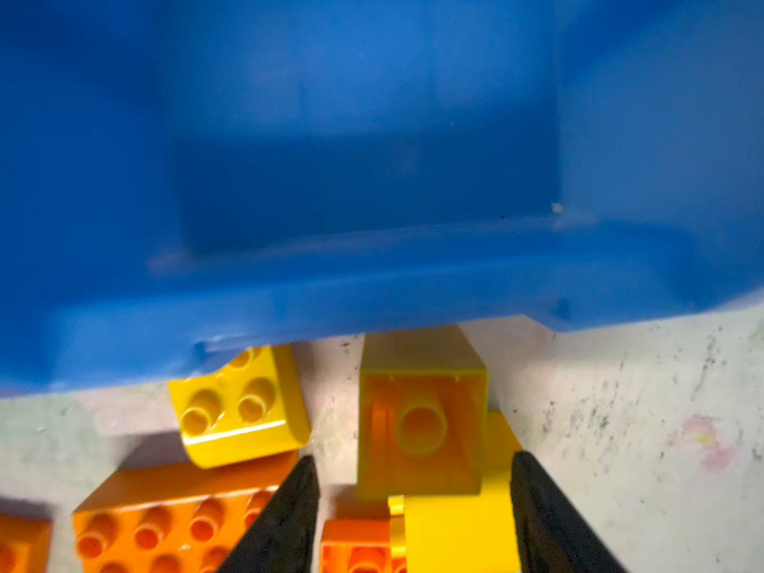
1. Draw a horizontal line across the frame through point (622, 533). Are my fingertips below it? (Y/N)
N.
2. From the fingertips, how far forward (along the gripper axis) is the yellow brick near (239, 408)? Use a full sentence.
The yellow brick near (239, 408) lies ahead of the gripper tips, along the gripper axis, by 1.6 cm.
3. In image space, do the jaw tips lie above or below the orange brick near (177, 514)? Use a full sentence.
The jaw tips appear above the orange brick near (177, 514) in the picture.
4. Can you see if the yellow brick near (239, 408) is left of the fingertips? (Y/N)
Y
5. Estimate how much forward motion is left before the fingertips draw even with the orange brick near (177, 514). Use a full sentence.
Depth-wise, along the approach, the orange brick near (177, 514) lies in front of the fingers by 0.7 cm.
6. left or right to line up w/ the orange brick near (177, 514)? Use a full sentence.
To reach the orange brick near (177, 514), the hand has to go left.
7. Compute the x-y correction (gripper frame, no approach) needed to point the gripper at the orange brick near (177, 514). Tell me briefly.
Move the gripper 7.4 cm left and 3.2 cm down.
